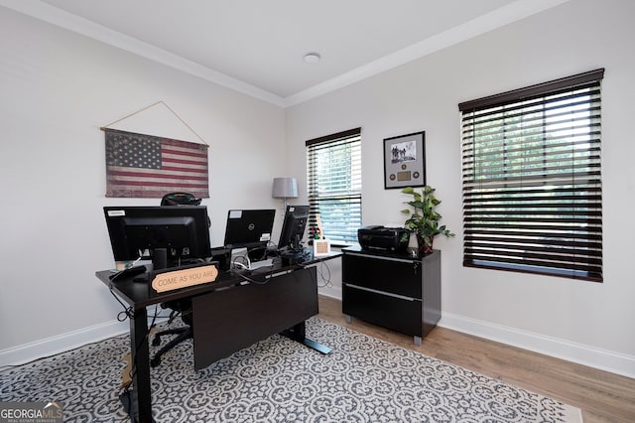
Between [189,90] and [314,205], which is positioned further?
[314,205]

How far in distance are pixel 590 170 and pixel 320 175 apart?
2.71 metres

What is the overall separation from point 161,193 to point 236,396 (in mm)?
2148

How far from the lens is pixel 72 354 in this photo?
2260mm

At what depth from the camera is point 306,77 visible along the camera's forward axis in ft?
11.4

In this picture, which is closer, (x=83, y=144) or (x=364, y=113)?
(x=83, y=144)

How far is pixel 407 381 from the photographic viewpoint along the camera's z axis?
1.87 meters

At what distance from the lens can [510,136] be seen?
7.69ft

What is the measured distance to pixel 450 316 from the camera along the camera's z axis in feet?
8.76

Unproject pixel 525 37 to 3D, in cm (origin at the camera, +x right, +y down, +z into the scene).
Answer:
(172, -144, 223)

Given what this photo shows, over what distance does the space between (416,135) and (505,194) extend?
101 centimetres

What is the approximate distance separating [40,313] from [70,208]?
89 centimetres

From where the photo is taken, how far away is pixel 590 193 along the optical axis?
202 centimetres

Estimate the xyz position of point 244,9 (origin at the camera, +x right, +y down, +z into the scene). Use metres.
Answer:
(-0.61, -1.70, 2.28)

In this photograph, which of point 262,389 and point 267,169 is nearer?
point 262,389

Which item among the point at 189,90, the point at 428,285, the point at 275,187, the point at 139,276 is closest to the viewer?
the point at 139,276

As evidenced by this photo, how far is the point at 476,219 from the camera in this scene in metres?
2.52

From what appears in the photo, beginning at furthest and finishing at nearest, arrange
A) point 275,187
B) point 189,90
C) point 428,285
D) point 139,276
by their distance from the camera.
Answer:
1. point 275,187
2. point 189,90
3. point 428,285
4. point 139,276

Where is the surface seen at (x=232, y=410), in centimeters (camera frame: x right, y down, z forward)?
(-51, 120, 163)

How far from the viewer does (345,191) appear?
11.7 ft

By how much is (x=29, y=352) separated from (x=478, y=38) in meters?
4.65

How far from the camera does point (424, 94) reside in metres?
2.80

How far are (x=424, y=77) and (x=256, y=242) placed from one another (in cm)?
236
